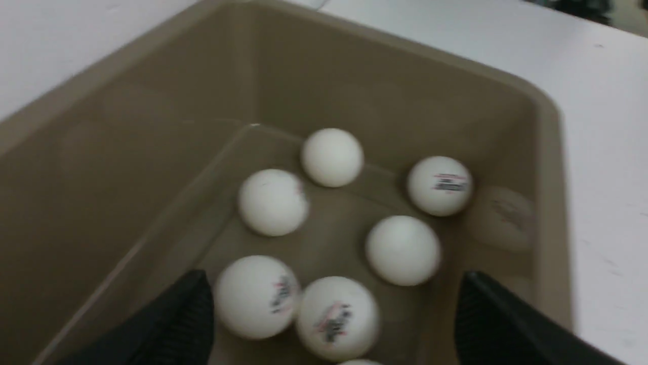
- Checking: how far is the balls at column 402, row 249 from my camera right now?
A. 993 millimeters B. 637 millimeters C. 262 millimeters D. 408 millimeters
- C. 262 millimeters
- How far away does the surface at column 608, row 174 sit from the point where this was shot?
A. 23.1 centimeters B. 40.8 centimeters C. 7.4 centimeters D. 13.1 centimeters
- B. 40.8 centimeters
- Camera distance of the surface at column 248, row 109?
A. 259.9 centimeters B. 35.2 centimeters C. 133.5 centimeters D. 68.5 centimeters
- B. 35.2 centimeters
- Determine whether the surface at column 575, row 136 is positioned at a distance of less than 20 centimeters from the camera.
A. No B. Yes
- A. No
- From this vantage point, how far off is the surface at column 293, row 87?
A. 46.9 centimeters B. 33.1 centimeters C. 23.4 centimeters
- B. 33.1 centimeters
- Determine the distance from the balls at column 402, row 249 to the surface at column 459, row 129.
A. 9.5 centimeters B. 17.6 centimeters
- A. 9.5 centimeters
